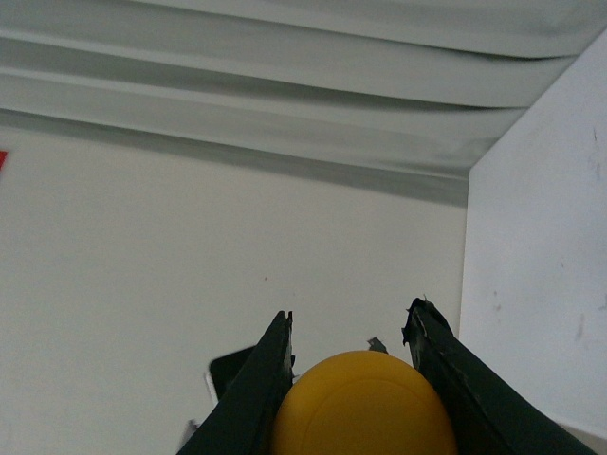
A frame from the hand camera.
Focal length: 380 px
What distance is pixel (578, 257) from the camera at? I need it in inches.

18.0 in.

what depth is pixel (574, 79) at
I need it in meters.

0.514 m.

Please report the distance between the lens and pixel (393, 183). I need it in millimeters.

853 mm.

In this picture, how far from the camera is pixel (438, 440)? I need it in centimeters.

7.0 cm.

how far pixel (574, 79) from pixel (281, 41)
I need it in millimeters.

406 mm.

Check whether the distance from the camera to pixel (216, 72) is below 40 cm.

Nope.

